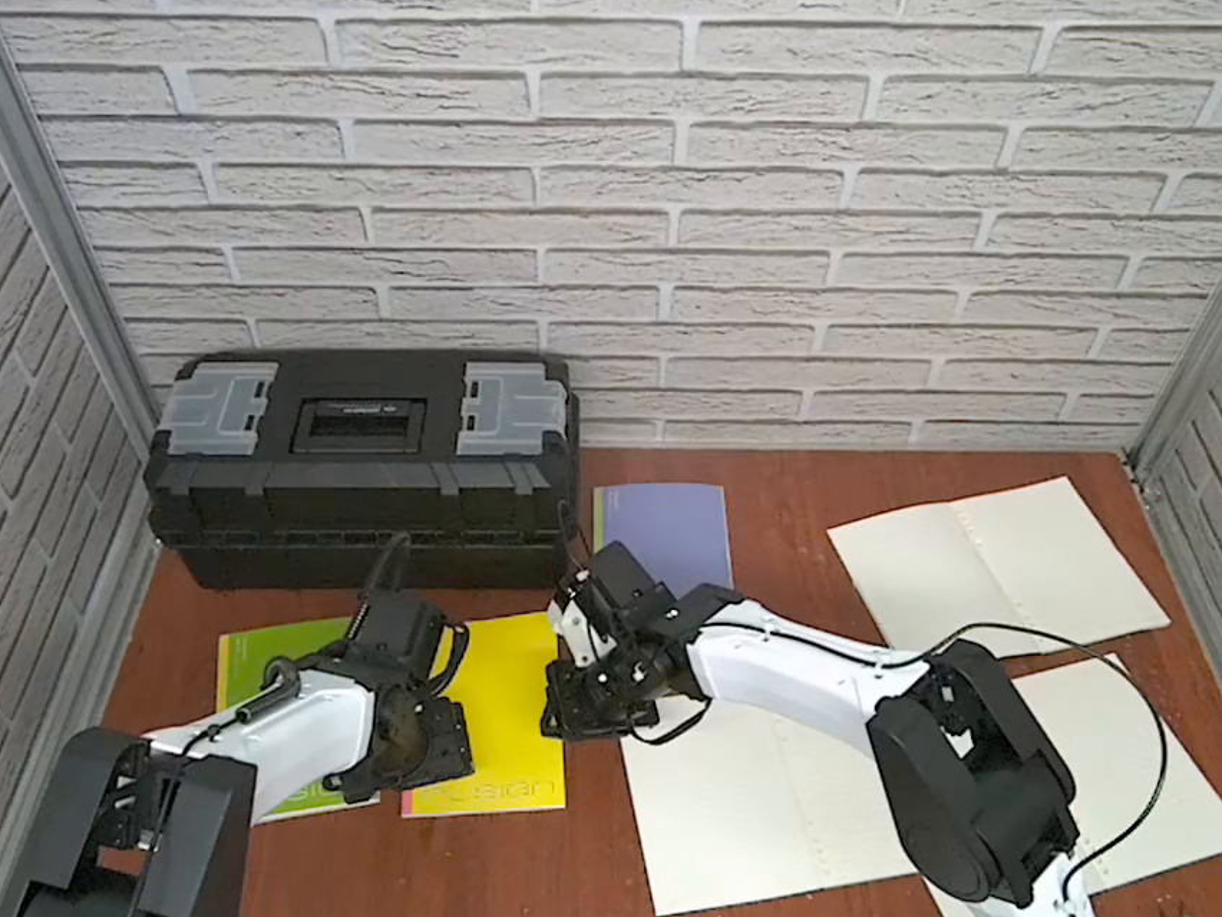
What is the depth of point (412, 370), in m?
1.052
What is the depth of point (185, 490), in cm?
96.5
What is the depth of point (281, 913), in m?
0.887
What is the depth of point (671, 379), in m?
1.202
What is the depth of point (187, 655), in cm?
105.2
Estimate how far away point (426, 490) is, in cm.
96.8
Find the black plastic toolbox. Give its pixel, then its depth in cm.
(283, 468), 97.1 cm
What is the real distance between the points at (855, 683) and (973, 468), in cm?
68.3
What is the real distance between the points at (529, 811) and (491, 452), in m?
0.337
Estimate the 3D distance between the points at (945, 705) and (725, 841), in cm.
34.9
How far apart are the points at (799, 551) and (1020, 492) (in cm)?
27.7
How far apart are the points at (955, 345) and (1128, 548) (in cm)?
29.6
